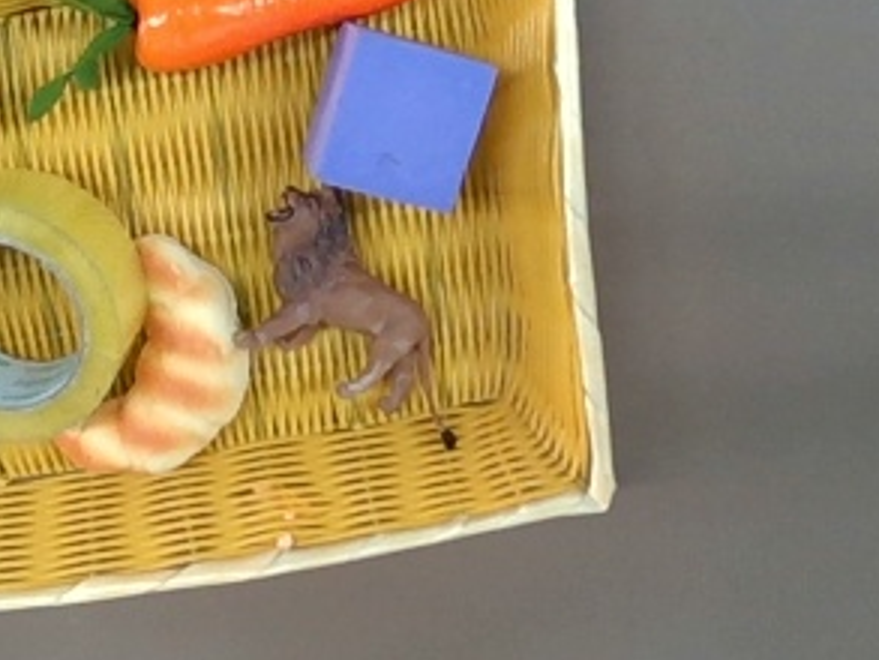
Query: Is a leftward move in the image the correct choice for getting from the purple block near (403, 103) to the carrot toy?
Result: Yes.
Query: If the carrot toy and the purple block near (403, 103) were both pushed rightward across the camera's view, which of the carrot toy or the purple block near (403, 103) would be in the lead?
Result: The purple block.
